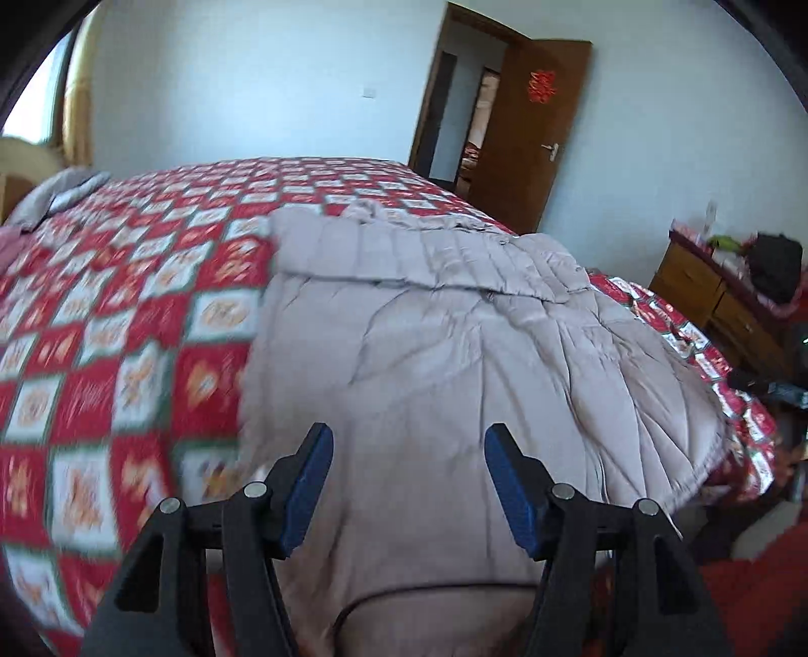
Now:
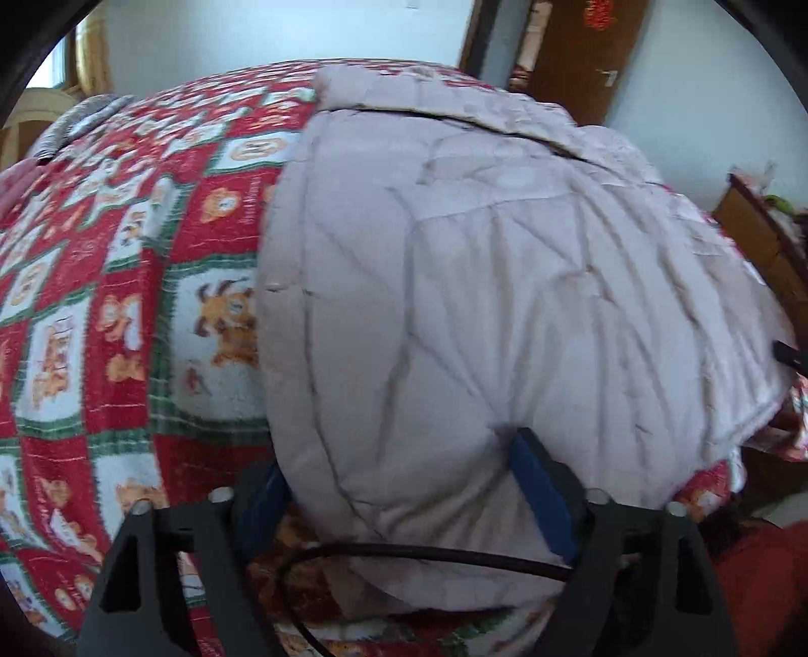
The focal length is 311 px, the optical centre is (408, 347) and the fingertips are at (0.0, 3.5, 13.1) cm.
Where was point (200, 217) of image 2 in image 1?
[187, 399]
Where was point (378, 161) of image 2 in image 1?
[320, 354]
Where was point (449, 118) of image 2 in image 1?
[384, 281]
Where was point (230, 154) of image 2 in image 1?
[202, 317]
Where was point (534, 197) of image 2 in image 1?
[445, 377]
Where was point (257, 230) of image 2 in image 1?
[235, 425]
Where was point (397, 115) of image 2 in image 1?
[340, 283]
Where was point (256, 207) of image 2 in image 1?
[231, 395]
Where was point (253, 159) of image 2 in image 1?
[222, 328]
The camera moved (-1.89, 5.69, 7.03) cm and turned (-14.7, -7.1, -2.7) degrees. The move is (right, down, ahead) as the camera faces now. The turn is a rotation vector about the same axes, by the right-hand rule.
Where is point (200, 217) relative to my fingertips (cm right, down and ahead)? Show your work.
Match in image 1: (187, 399)
Lens distortion: too large to triangulate
Estimated depth ~ 14.8 cm
Right of the camera ~ -12.8 cm
Down from the camera ~ -8.0 cm
From the fingertips = (right, down, depth) - fingertips = (-12.8, -8.0, 14.8) - (0.0, 3.5, 13.1) = (-12.8, -11.5, 1.7) cm
Between the fingers? no
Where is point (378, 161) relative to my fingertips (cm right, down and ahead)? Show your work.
Match in image 1: (320, 354)
Lens distortion: too large to triangulate
Estimated depth ~ 16.3 cm
Right of the camera ~ -1.8 cm
Down from the camera ~ -11.2 cm
From the fingertips = (right, down, depth) - fingertips = (-1.8, -11.2, 16.3) - (0.0, 3.5, 13.1) = (-1.8, -14.7, 3.2) cm
Between the fingers? no
